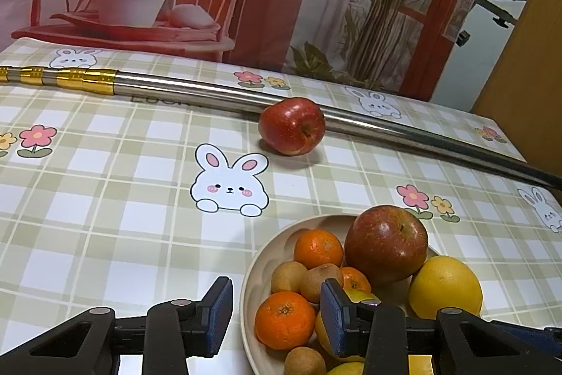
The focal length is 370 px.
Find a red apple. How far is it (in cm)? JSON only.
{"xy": [294, 123], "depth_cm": 34.9}
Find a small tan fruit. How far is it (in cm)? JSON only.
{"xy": [305, 365], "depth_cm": 18.1}
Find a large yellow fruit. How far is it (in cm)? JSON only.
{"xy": [442, 282], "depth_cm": 21.8}
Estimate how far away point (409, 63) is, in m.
0.754
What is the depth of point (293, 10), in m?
0.641
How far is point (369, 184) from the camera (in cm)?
38.1
